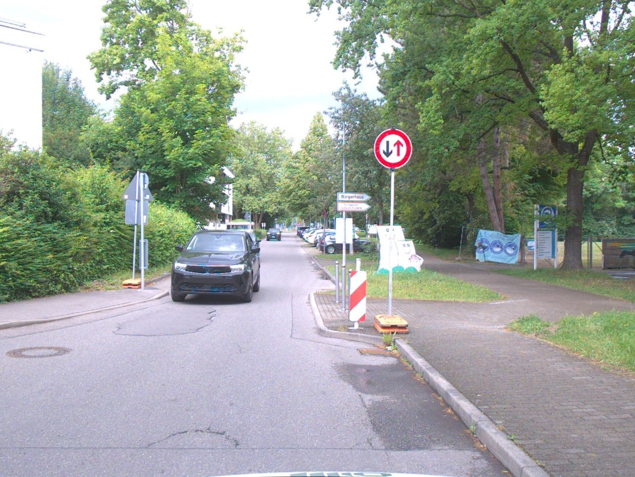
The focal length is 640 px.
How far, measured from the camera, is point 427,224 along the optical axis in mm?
49638

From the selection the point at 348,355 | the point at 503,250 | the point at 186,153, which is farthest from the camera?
the point at 503,250

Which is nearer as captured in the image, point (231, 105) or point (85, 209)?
point (85, 209)

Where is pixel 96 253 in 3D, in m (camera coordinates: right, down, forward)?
(-5.85, 0.36, 16.90)

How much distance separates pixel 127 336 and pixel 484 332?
5371 millimetres

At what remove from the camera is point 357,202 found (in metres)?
26.7

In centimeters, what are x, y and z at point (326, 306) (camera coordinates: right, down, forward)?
(19, 139, 1373)

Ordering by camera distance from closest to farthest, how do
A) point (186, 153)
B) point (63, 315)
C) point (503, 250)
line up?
point (63, 315), point (186, 153), point (503, 250)

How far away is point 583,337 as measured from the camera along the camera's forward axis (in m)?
8.34

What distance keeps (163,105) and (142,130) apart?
2127mm

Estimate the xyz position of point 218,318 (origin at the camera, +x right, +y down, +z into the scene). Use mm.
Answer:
(-1891, 1447, 12200)

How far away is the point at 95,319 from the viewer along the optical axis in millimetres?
11535

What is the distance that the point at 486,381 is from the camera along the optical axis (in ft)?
20.9

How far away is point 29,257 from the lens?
13584 millimetres

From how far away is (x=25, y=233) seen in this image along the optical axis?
528 inches

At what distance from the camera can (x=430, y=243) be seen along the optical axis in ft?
177

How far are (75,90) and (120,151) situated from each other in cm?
764

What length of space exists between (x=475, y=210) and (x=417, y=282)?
24796 millimetres

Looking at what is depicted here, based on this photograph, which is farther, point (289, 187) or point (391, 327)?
point (289, 187)

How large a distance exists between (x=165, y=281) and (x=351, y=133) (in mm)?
11134

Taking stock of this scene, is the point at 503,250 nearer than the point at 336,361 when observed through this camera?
No

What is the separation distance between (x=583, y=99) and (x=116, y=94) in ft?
92.6

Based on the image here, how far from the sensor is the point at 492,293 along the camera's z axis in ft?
59.6
